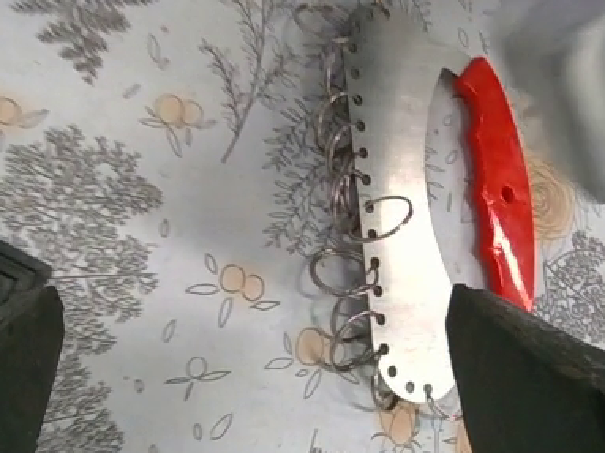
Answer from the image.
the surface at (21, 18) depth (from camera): 0.210 m
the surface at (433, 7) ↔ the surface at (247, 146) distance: 0.110 m
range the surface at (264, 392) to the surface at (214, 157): 0.081 m
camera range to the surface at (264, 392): 0.228 m
